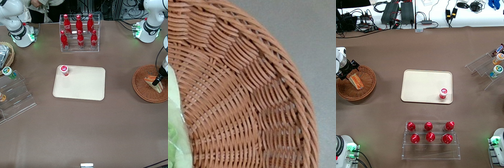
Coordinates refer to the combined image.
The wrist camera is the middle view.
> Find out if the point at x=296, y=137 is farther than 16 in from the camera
No.
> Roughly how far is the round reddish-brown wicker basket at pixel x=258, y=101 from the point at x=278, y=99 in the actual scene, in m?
0.024
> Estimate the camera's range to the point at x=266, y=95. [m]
0.260
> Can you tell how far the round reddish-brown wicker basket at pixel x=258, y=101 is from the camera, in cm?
26.8
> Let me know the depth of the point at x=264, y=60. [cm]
24.0
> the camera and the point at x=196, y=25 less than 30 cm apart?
Yes.
